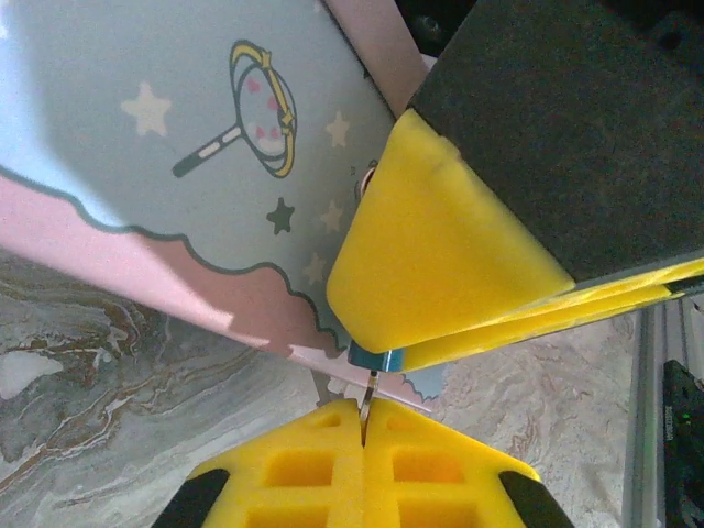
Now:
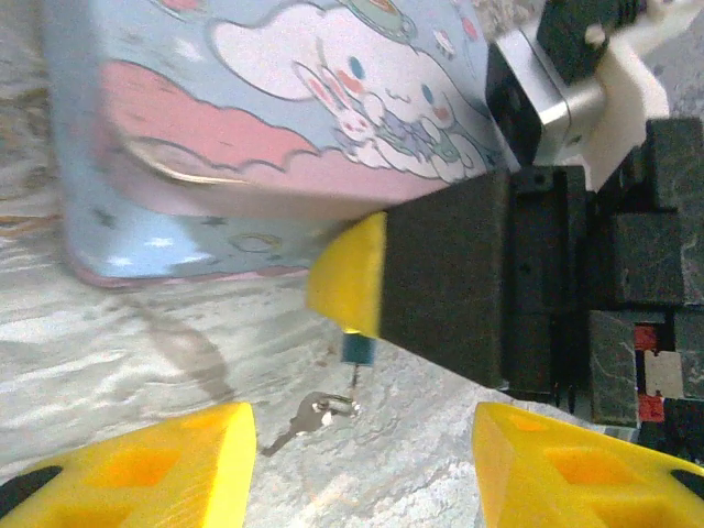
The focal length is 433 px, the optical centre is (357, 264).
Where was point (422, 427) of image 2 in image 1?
out of view
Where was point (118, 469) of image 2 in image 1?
on the gripper
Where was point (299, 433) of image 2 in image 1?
out of view
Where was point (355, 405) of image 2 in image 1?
out of view
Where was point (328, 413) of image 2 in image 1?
out of view
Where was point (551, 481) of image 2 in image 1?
on the gripper
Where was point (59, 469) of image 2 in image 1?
on the gripper
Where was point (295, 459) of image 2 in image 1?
out of view
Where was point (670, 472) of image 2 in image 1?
on the gripper
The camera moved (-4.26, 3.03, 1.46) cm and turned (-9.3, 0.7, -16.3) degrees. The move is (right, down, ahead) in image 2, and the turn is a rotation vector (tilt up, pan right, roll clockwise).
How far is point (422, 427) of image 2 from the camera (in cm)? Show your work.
Same point in image 1: out of view, so can't triangulate
Depth ≈ 20.4 cm
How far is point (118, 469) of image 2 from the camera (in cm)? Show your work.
Same point in image 1: it moves with the camera, so can't triangulate
Depth ≈ 6.9 cm
